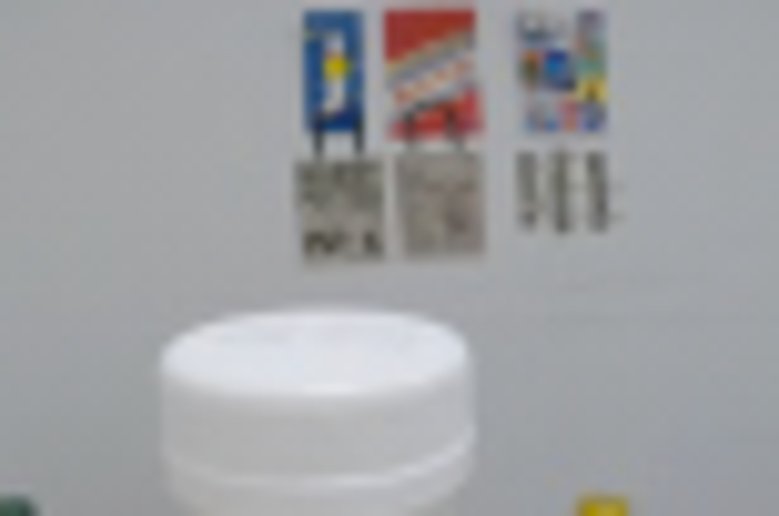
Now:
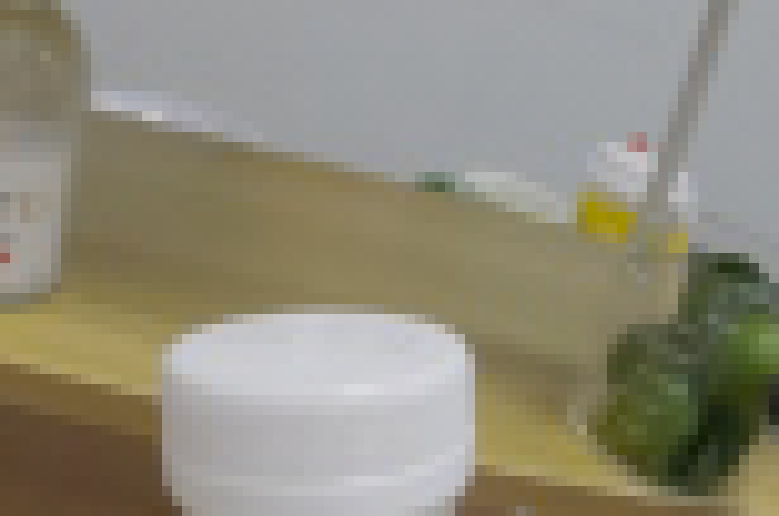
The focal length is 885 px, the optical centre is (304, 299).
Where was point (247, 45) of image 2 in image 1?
hidden
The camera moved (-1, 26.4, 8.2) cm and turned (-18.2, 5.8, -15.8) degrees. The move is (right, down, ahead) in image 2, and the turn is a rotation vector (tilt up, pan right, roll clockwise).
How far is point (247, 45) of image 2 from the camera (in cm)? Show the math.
Same point in image 1: hidden, so can't triangulate
Estimated depth ~ 196.0 cm
